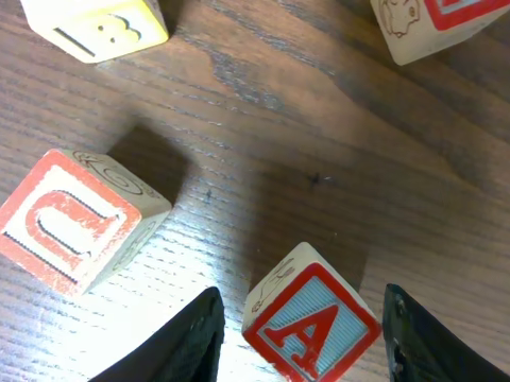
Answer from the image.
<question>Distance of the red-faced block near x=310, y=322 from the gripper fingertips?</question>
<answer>Roughly 0.5 cm.</answer>
